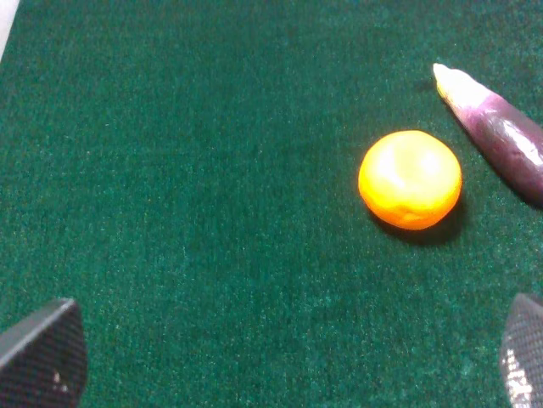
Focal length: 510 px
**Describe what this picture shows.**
A round orange object and a purple and white eggplant lie on a dark green surface, with the gripper's two fingers visible at the lower corners.

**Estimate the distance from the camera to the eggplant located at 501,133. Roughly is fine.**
About 13 inches

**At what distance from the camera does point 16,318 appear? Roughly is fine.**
About 12 inches

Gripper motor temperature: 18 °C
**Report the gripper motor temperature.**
18 °C

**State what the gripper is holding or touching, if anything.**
The gripper isn't holding or touching any object.

